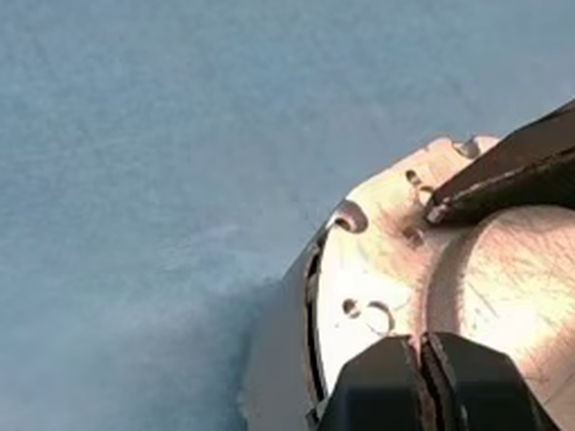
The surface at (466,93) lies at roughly 25 centimetres from the camera.
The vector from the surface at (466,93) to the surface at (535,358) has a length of 13 centimetres.
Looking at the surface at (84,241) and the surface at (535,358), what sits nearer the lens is the surface at (535,358).
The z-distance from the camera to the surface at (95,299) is 17 centimetres.
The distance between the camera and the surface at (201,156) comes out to 20 centimetres.
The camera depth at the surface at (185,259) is 18 centimetres.
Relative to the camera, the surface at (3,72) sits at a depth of 19 centimetres.
